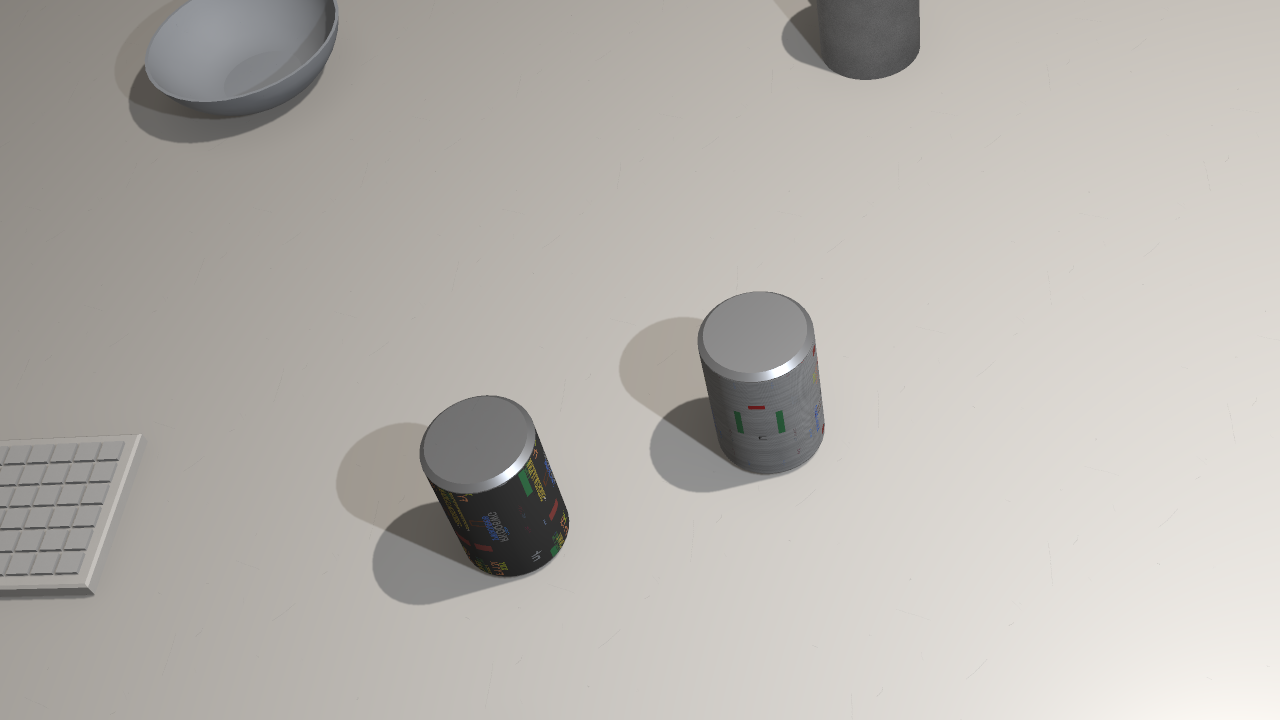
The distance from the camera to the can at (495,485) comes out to 84.4 cm.
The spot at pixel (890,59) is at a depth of 115.6 cm.
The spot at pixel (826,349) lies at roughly 100.1 cm from the camera.
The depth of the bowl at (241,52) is 133.6 cm.
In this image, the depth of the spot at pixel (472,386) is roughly 103.6 cm.
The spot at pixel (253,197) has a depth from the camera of 121.0 cm.
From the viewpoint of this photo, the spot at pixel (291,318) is 111.1 cm away.
